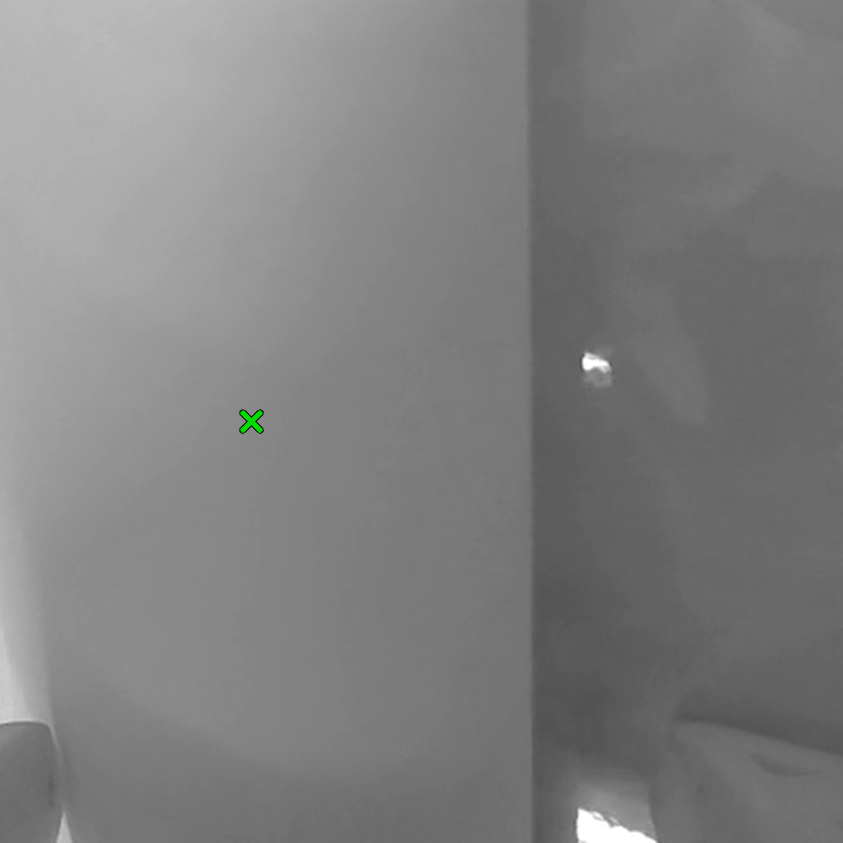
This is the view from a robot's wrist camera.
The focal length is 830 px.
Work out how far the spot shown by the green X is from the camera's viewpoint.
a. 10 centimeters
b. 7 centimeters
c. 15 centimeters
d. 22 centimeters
a

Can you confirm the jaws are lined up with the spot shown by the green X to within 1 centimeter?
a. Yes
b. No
b

